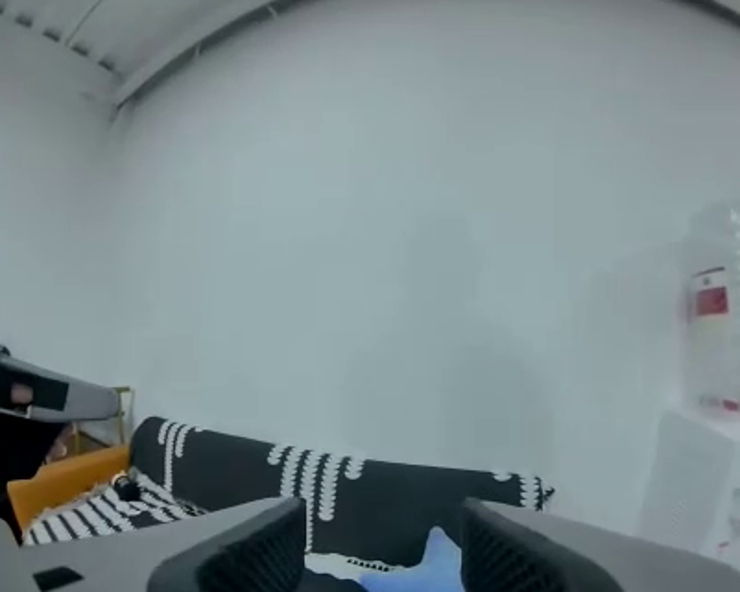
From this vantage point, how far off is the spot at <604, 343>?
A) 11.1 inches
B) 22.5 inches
B

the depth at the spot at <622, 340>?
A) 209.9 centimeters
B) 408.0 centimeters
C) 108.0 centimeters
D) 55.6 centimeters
D

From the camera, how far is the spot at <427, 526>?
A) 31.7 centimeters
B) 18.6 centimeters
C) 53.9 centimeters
C

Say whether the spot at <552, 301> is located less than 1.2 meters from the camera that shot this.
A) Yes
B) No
A

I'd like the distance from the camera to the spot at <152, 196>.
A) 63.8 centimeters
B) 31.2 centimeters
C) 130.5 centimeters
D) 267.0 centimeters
C

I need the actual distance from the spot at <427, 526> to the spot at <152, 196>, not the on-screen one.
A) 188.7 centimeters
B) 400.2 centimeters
A

